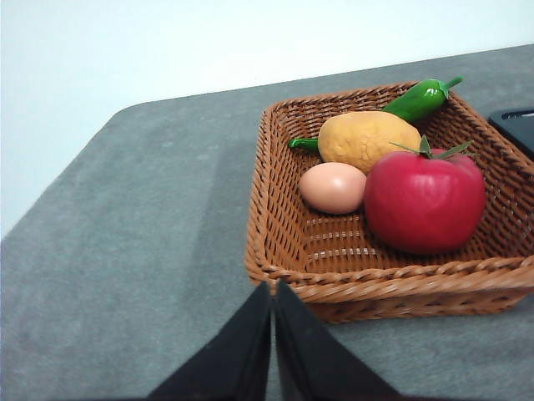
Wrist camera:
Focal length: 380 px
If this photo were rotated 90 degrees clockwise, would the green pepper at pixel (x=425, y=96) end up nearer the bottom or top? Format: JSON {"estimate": "bottom"}
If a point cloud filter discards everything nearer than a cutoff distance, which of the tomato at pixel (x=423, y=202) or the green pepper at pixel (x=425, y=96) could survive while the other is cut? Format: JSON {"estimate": "the green pepper"}
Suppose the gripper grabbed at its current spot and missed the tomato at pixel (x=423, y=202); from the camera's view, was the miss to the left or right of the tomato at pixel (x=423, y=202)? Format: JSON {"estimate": "left"}
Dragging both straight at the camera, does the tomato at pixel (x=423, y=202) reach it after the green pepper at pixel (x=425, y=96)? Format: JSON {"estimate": "no"}
